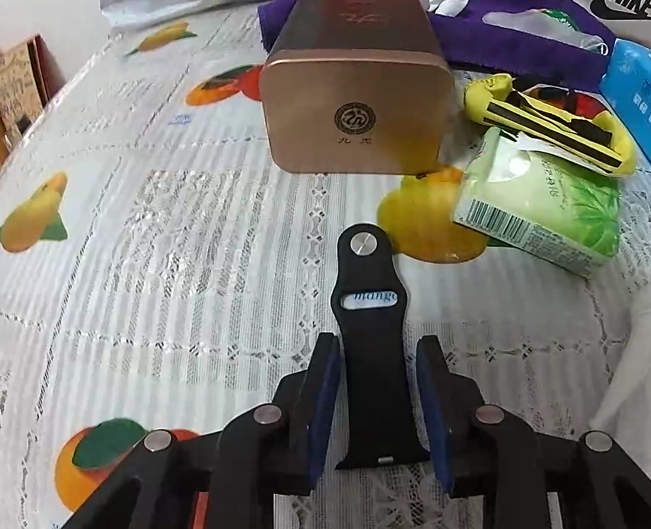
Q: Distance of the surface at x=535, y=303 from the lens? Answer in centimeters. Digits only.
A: 13.0
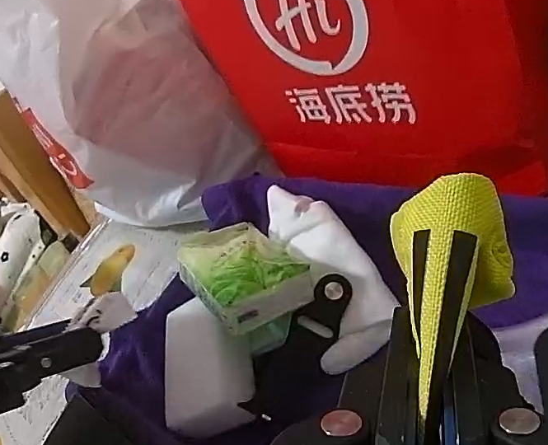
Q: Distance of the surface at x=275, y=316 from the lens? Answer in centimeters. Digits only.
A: 26.8
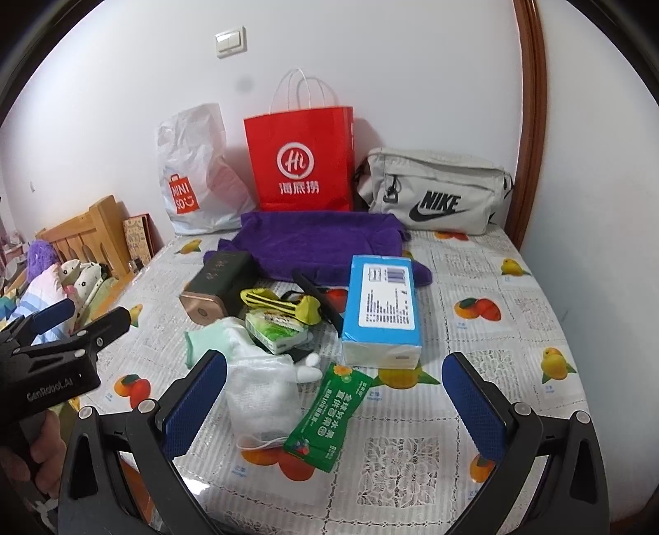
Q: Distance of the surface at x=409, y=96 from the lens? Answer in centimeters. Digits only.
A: 48.7
